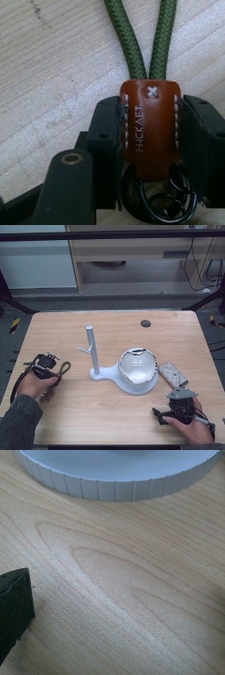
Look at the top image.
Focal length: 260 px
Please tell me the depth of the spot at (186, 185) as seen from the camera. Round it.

~9 centimeters

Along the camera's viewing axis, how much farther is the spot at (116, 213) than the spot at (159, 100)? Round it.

~3 centimeters

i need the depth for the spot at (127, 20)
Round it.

~10 centimeters

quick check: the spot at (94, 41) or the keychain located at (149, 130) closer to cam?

the keychain located at (149, 130)

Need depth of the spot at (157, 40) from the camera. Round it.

~10 centimeters

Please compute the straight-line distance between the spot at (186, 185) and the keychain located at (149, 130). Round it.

~2 centimeters

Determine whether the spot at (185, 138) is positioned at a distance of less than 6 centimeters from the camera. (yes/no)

no

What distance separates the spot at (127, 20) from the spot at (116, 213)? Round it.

~8 centimeters

